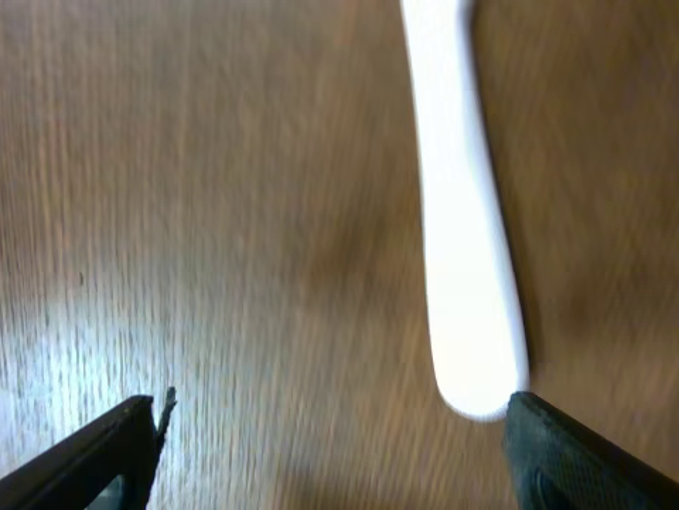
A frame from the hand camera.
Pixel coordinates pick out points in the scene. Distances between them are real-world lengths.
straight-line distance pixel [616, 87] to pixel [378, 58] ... 0.05 m
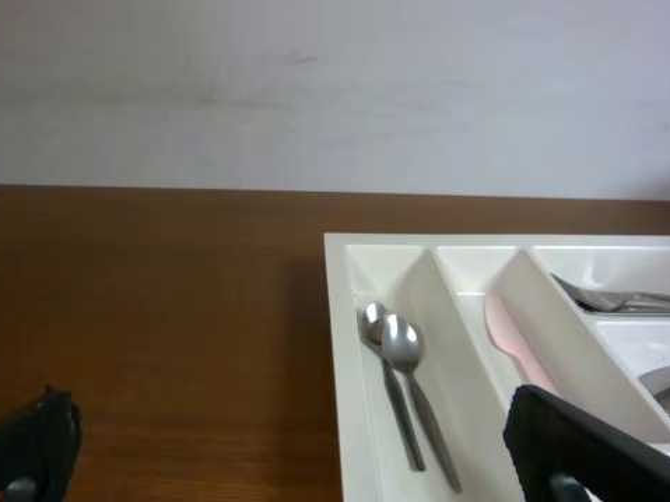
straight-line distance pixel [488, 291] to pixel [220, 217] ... 0.32 m
